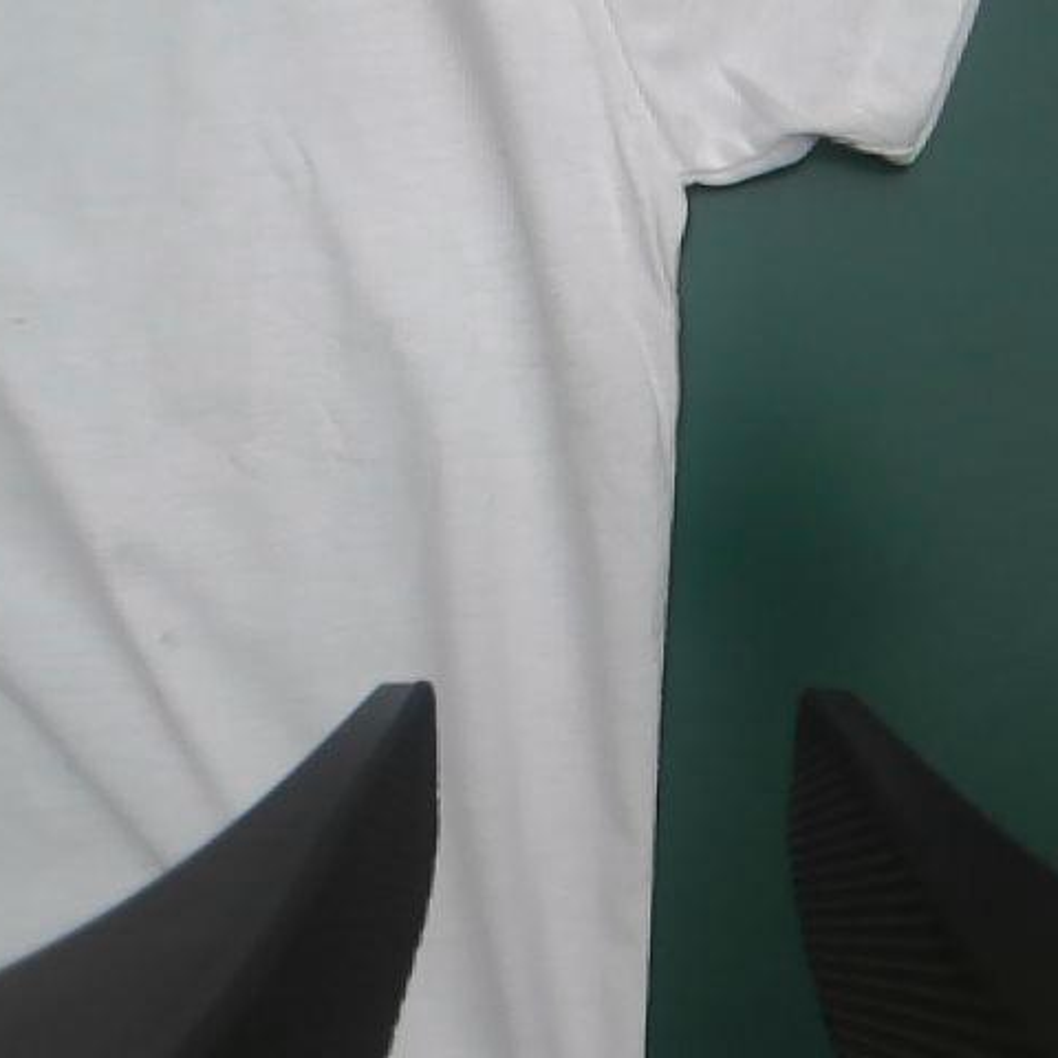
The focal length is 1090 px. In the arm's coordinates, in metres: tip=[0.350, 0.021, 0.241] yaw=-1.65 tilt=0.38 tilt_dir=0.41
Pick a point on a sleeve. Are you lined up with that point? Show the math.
Sleeve: at (743, 78)
Spot straight below the gripper: (720, 587)
Error right in the picture ≈ 0.004 m
Error up in the picture ≈ 0.127 m
Picture right, in the arm's axes = (cos(yaw), sin(yaw)) = (cos(-1.65), sin(-1.65)) = (-0.079, -0.997)
Picture up, in the arm's axes = (-sin(yaw), cos(yaw)) = (0.997, -0.079)
Move = error right × picture right + error up × picture up = 0.004 × (-0.079, -0.997) + 0.127 × (0.997, -0.079) = (0.126, -0.014) m
Goal = tip + move = (0.350, 0.021) + (0.126, -0.014) = (0.476, 0.007) m
Distance to move = √(0.126² + (-0.014)²) = 0.127 m
Lined up (within 0.02 m)? 0.127 ≥ 0.02, so no
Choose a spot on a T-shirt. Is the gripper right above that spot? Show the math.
T-shirt: at (287, 296)
Spot straight below the gripper: (720, 587)
Error right in the picture ≈ -0.112 m
Error up in the picture ≈ 0.073 m
Picture right, in the arm's axes = (cos(yaw), sin(yaw)) = (cos(-1.65), sin(-1.65)) = (-0.079, -0.997)
Picture up, in the arm's axes = (-sin(yaw), cos(yaw)) = (0.997, -0.079)
Move = error right × picture right + error up × picture up = -0.112 × (-0.079, -0.997) + 0.073 × (0.997, -0.079) = (0.082, 0.106) m
Goal = tip + move = (0.350, 0.021) + (0.082, 0.106) = (0.432, 0.127) m
Distance to move = √(0.082² + 0.106²) = 0.134 m
Lined up (within 0.02 m)? 0.134 ≥ 0.02, so no
